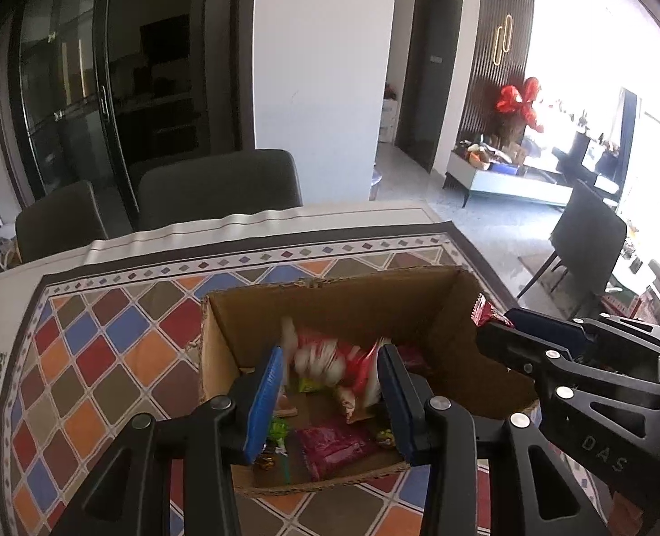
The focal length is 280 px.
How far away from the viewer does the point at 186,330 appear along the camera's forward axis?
341 millimetres

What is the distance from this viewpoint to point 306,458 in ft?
0.729

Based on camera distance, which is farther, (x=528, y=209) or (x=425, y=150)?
(x=425, y=150)

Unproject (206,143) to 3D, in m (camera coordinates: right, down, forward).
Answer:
(-0.673, -0.688, 1.304)

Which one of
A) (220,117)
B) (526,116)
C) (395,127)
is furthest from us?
(395,127)

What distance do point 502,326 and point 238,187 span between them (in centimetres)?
56.0

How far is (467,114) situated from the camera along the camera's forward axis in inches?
76.40

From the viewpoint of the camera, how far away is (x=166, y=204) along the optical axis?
0.518 metres

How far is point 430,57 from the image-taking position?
7.410 feet

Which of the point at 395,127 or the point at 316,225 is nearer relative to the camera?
the point at 316,225

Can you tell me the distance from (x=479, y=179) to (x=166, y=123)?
315.1cm

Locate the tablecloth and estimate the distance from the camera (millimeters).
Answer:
[108, 335], 314 millimeters

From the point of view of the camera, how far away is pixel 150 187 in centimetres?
49.4

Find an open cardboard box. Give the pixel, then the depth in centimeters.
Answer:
[333,296], 22.7 centimeters

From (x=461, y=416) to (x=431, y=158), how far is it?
3.063 meters

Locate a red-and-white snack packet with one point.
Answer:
(333, 362)

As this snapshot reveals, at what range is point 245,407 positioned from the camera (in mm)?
75

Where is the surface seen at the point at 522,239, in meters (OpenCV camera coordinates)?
(1.638, -0.266, 1.943)

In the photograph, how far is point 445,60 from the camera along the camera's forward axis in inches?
80.21

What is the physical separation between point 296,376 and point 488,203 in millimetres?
2667
